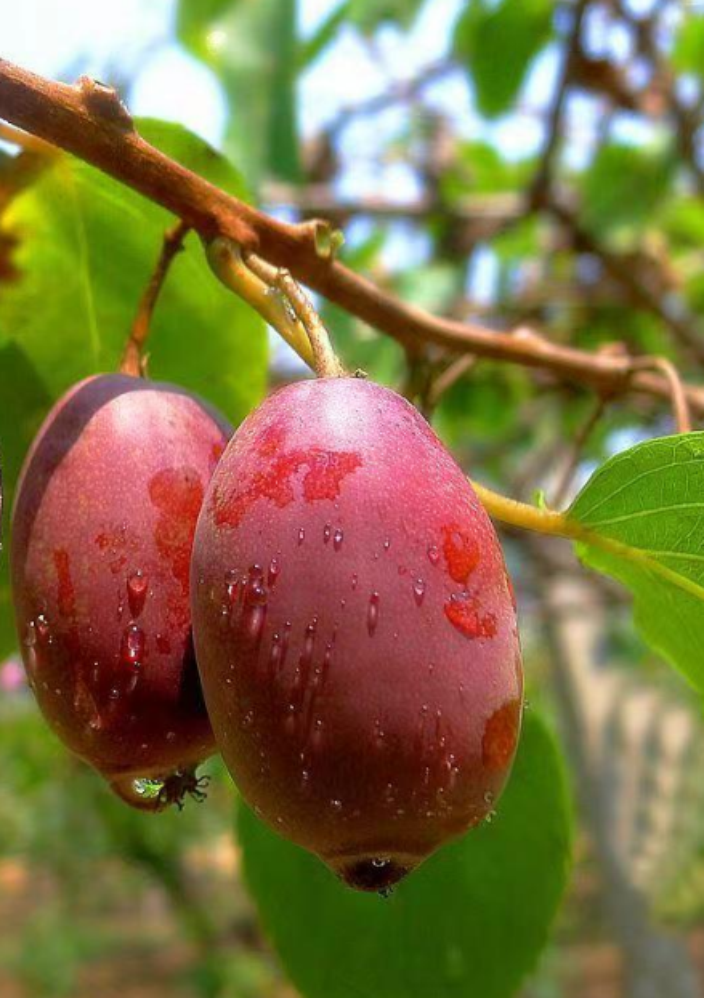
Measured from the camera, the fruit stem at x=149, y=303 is 168 mm away.
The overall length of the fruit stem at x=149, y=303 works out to 14 mm.
